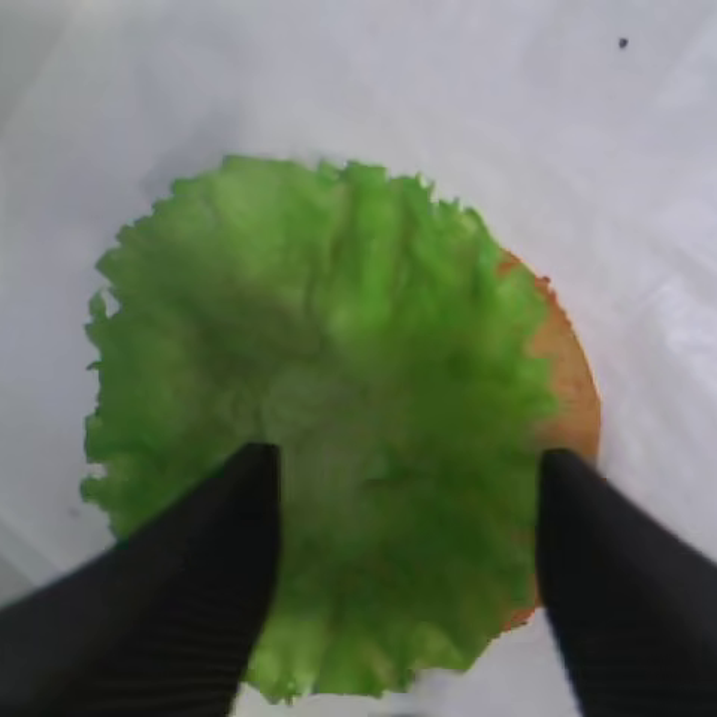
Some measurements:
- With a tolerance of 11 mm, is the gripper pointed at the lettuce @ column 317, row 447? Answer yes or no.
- no
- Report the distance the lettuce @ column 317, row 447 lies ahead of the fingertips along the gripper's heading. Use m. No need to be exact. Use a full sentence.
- The along-axis distance from the fingertips to the lettuce @ column 317, row 447 works out to 0.03 m.
